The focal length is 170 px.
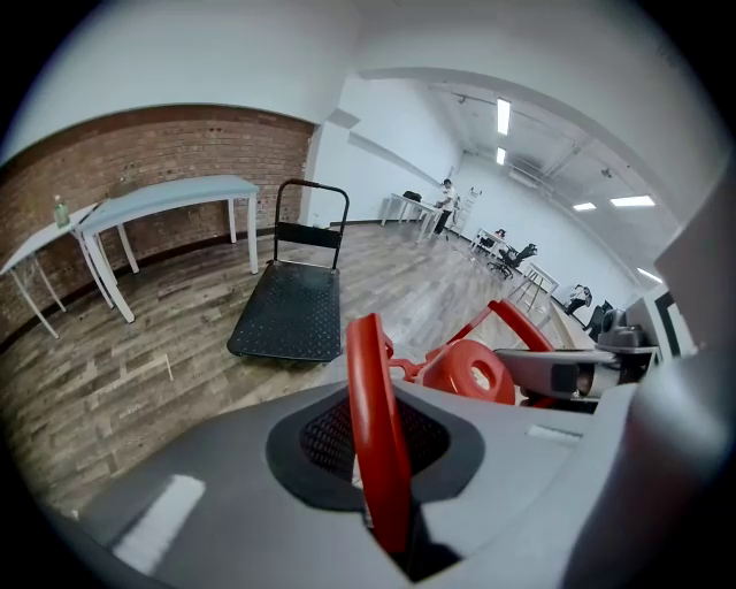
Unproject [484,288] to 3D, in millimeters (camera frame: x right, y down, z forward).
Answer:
(2054, -103, 2653)

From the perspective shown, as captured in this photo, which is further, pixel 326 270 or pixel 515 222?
pixel 515 222

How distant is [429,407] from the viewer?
61 mm

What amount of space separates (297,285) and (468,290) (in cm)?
232.9

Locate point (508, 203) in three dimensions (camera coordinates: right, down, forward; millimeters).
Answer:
(4798, -3069, 4435)

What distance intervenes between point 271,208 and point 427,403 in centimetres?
234.8

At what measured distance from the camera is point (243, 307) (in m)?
1.073

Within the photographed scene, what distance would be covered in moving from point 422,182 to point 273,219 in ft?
12.951

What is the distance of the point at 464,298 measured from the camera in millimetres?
2104

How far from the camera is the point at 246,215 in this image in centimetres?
160.9

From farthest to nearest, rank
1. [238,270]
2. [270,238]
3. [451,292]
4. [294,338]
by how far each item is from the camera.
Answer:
1. [451,292]
2. [270,238]
3. [238,270]
4. [294,338]

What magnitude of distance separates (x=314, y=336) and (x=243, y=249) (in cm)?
142.9

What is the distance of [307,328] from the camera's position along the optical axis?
0.927m

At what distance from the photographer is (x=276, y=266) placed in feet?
4.137

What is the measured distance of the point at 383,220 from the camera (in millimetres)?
3573

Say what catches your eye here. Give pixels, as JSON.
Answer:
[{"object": "red cap", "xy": [474, 374]}]

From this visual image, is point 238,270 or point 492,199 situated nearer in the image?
point 238,270

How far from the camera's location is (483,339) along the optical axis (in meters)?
1.545
